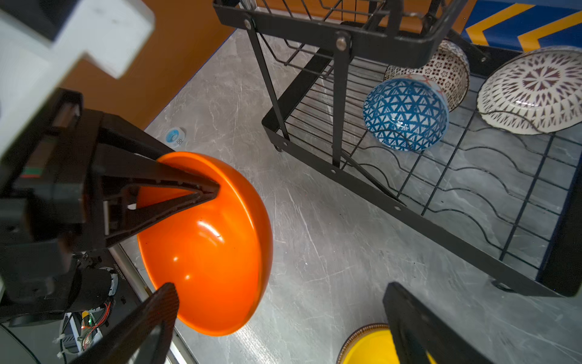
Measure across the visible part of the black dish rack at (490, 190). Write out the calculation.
Physical size ~ 28.6 cm
Edge pixels: (363, 198), (462, 38)
Size in pixels = sqrt((462 - 363)**2 + (198 - 38)**2) = 188 px
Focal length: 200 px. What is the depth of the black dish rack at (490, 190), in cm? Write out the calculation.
Distance from the camera = focal length * physical size / size in pixels = 200 * 28.6 / 188 = 30.4 cm
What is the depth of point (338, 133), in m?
0.234
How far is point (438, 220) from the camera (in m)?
0.296
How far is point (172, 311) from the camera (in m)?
0.088
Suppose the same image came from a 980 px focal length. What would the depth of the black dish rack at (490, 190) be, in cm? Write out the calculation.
Distance from the camera = focal length * physical size / size in pixels = 980 * 28.6 / 188 = 149.1 cm
